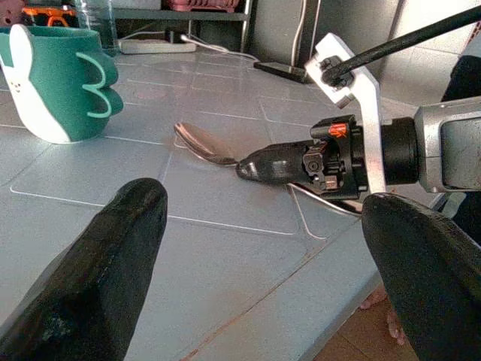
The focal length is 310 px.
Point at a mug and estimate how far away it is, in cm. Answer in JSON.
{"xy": [56, 82], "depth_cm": 24.9}
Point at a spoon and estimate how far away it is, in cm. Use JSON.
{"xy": [207, 147], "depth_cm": 27.9}
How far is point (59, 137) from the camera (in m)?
0.27
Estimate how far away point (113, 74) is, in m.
0.26
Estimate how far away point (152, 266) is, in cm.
9.1
